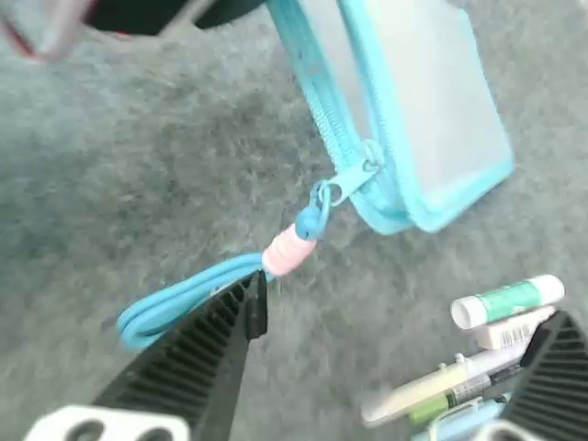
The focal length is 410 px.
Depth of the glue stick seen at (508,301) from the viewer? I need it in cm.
28 centimetres
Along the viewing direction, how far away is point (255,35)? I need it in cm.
28 centimetres
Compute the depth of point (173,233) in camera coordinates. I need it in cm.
24 centimetres
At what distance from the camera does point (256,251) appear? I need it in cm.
25 centimetres
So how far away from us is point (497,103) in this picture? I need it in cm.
35 centimetres
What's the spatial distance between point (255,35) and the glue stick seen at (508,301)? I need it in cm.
25 centimetres
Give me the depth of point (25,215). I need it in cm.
22 centimetres
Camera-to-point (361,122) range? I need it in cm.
19 centimetres
